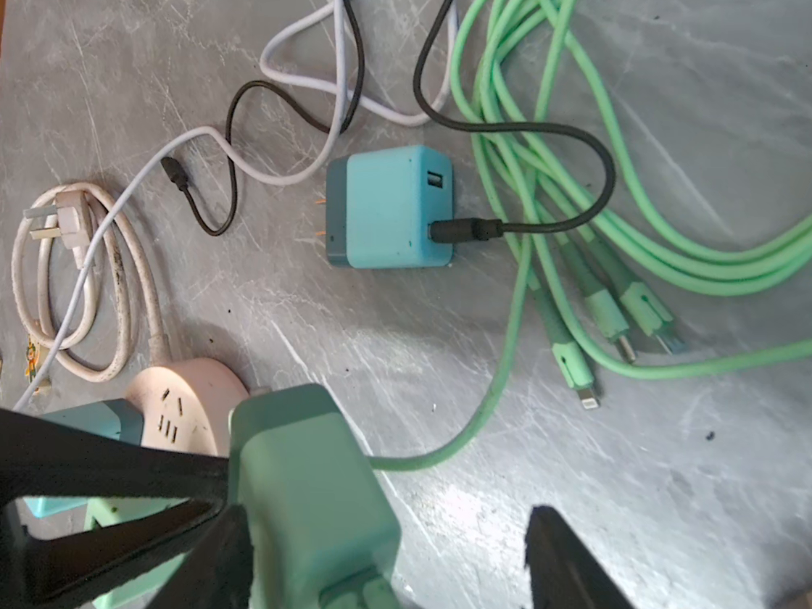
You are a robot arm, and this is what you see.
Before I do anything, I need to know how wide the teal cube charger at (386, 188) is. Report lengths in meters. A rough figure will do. Around 0.05 meters across.
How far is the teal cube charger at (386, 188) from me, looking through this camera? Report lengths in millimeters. Approximately 175 millimeters.
